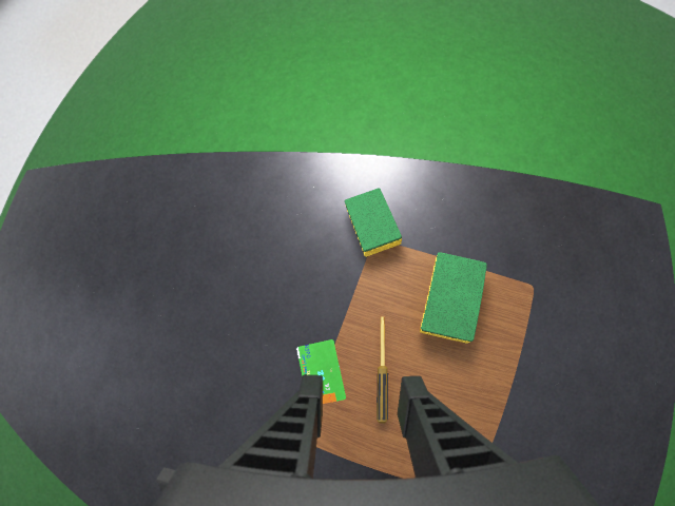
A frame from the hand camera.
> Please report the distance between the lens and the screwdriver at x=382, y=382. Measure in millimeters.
395 mm
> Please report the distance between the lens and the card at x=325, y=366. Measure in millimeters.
427 mm
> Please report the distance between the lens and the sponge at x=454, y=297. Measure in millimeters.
404 mm
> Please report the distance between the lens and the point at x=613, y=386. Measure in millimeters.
334 mm
